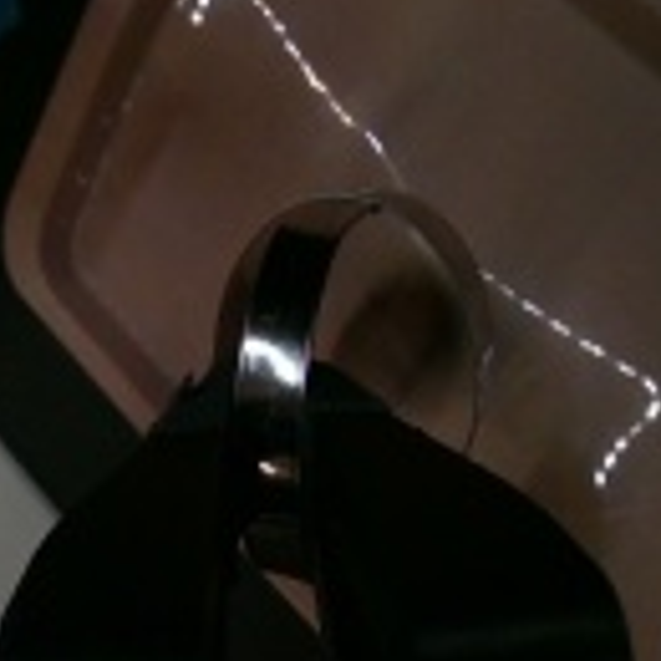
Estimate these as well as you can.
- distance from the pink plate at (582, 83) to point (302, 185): 79 millimeters
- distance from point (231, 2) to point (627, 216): 122 millimeters
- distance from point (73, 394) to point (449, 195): 124 millimeters
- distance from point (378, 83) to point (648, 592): 124 millimeters
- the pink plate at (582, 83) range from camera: 224 millimeters
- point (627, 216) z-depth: 221 millimeters
